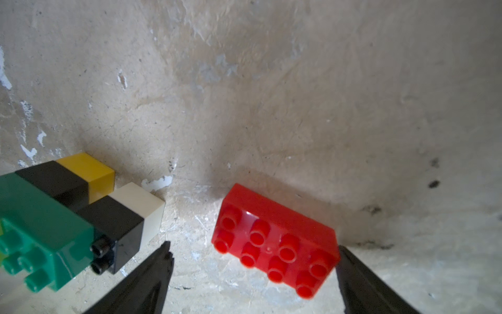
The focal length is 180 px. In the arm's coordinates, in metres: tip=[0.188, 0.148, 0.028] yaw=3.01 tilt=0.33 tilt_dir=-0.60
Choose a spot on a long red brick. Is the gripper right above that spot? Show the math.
Long red brick: at (274, 240)
Going straight down, the gripper lands at: (251, 255)
Error right in the image ≈ 0.012 m
Error up in the image ≈ 0.011 m
Image right, in the arm's axes = (cos(yaw), sin(yaw)) = (cos(3.01), sin(3.01)) = (-0.991, 0.131)
Image up, in the arm's axes = (-sin(yaw), cos(yaw)) = (-0.131, -0.991)
Move = error right × image right + error up × image up = 0.012 × (-0.991, 0.131) + 0.011 × (-0.131, -0.991) = (-0.013, -0.009) m
New position = tip + move = (0.188, 0.148) + (-0.013, -0.009) = (0.175, 0.139) m
Length of the move = √((-0.013)² + (-0.009)²) = 0.016 m
Lined up (within 0.02 m)? 0.016 < 0.02, so yes
